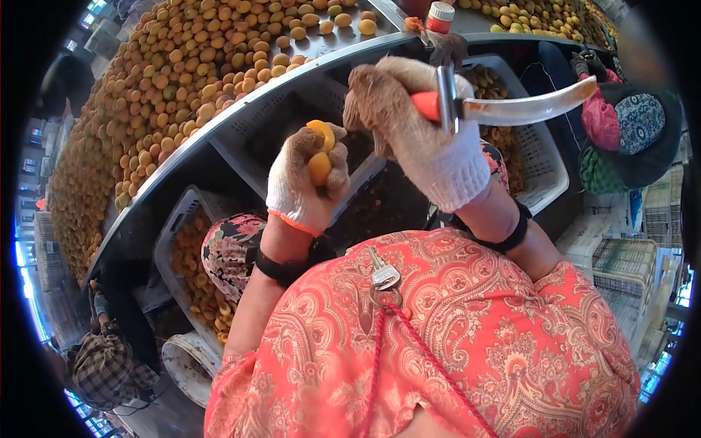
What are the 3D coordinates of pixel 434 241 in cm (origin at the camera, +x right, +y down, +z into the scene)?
(7.5, 2.5, 20.9)

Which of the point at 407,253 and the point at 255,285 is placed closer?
the point at 407,253

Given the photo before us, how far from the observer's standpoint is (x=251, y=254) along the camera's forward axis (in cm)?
24.5

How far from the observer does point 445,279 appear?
0.167 m

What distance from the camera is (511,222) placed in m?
0.164

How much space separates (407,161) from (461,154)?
0.113ft

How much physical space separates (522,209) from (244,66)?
62.2 cm

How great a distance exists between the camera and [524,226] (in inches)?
6.96

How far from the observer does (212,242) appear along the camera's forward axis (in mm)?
324

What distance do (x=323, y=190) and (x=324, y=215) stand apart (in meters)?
0.029

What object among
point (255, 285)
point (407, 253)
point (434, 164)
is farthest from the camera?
point (255, 285)

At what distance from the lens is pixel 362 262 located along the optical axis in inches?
8.78

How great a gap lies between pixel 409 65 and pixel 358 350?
200mm

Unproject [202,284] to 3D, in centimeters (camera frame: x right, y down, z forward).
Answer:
(-49.4, 21.8, 55.8)

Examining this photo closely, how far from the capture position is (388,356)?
14.3cm

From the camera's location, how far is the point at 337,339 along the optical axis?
154mm

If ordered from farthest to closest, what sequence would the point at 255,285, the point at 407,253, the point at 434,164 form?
the point at 255,285
the point at 407,253
the point at 434,164

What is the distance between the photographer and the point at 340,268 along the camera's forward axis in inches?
8.73

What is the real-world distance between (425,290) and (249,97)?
0.438 meters

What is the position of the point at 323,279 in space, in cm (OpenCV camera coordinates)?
(-3.4, 6.2, 20.9)

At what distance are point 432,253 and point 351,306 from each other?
87 mm
